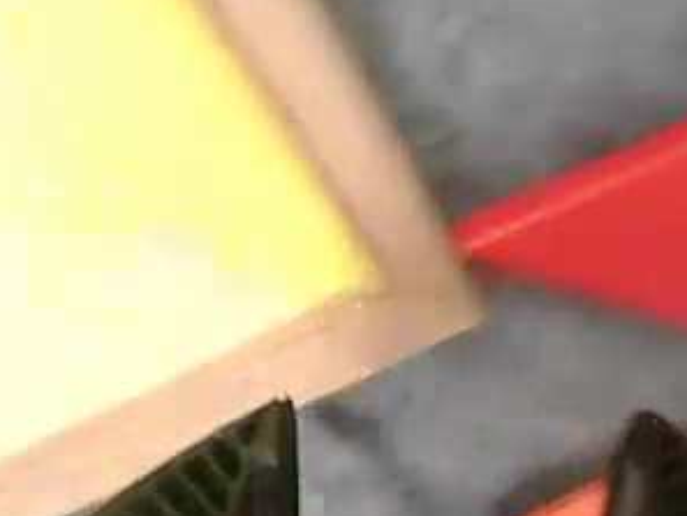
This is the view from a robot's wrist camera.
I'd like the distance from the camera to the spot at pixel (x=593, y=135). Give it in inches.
I'd estimate 5.5 inches.
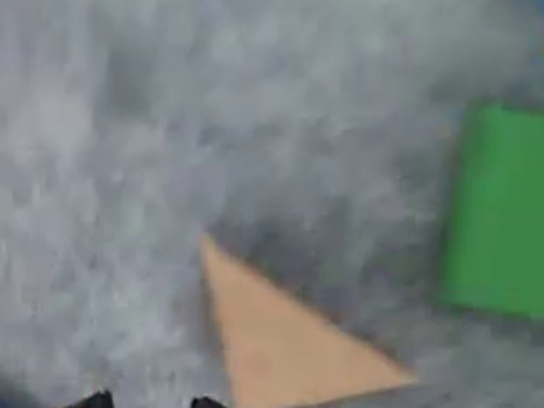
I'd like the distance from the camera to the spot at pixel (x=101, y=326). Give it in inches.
I'd estimate 6.0 inches.
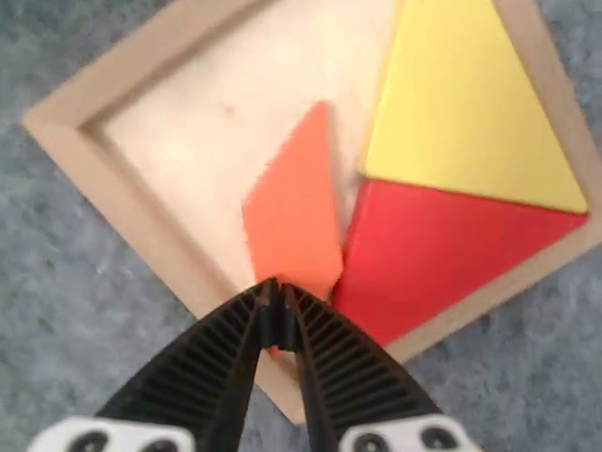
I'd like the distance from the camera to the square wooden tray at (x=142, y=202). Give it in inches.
I'd estimate 4.6 inches.
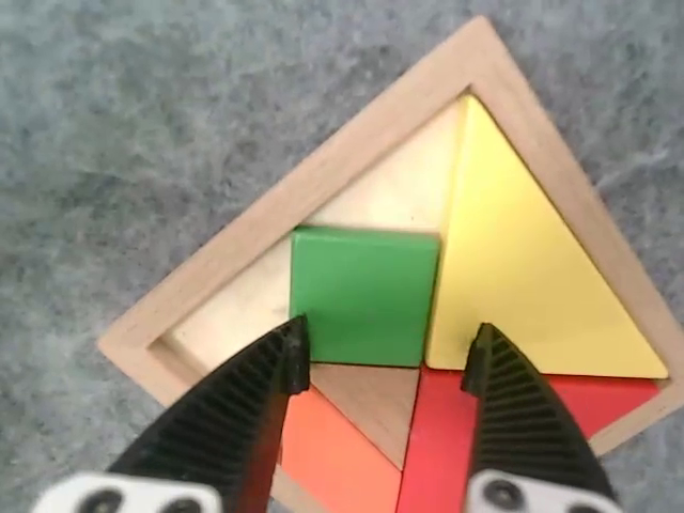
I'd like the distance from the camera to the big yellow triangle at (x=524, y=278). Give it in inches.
I'd estimate 5.0 inches.
